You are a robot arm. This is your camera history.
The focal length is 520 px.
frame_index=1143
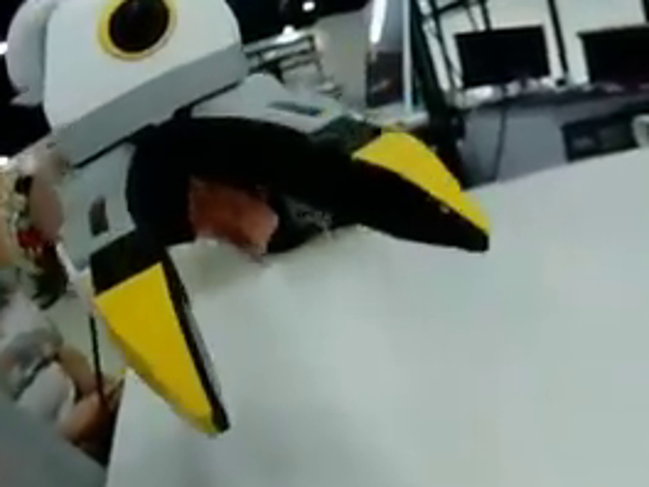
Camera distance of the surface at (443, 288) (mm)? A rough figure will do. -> approximately 392 millimeters
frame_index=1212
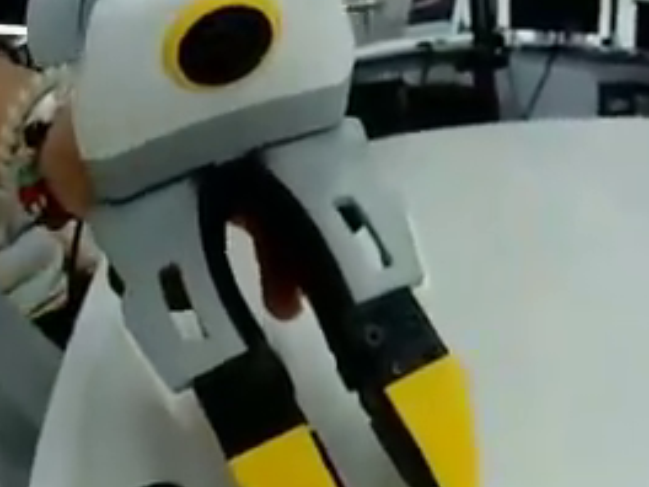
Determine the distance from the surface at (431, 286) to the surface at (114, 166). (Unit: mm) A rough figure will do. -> approximately 188 millimeters
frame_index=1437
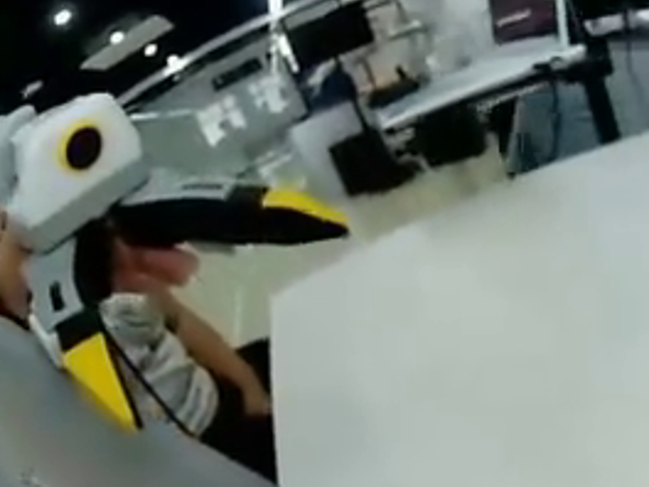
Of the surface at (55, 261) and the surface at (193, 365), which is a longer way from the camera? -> the surface at (193, 365)
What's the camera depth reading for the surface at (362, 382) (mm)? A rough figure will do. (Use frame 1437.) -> approximately 316 millimeters
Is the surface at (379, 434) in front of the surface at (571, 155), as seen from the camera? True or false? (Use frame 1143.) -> true
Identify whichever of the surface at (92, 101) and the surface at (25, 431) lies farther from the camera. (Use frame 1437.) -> the surface at (92, 101)
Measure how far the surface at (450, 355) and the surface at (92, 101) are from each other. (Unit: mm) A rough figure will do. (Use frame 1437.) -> approximately 252 millimeters
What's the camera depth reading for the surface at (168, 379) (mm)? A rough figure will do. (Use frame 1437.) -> approximately 794 millimeters
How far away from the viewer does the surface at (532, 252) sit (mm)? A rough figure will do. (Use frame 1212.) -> approximately 293 millimeters
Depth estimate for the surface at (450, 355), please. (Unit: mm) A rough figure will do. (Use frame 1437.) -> approximately 296 millimeters
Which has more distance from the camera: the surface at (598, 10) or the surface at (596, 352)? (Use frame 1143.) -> the surface at (598, 10)
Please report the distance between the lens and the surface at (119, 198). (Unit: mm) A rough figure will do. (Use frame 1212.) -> approximately 142 millimeters
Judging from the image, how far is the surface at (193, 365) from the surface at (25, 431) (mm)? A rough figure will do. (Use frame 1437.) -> approximately 667 millimeters
